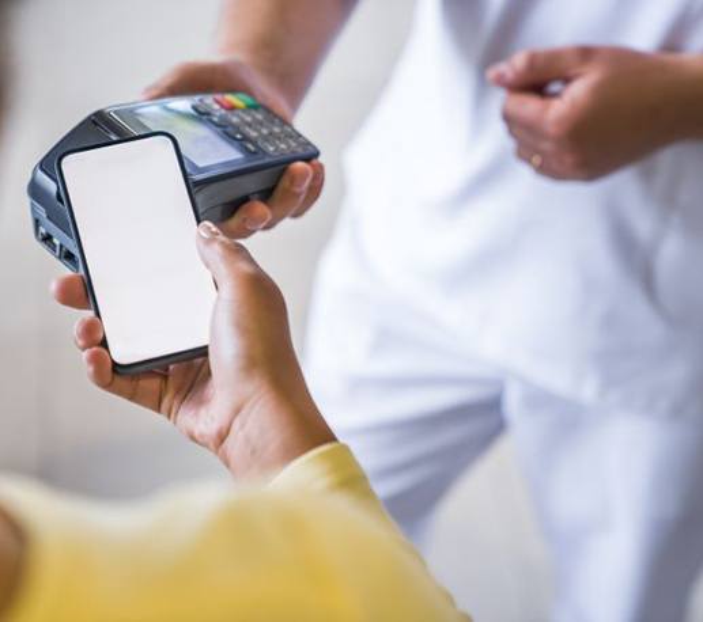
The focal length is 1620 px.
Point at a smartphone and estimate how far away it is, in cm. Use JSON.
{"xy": [139, 249], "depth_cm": 93.1}
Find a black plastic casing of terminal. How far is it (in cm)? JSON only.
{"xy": [204, 186], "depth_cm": 97.3}
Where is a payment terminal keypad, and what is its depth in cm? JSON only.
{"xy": [250, 124], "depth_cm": 104.3}
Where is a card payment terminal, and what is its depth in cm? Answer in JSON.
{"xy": [204, 141], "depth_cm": 99.8}
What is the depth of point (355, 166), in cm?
132.0
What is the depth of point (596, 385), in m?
1.205
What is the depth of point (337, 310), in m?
1.326
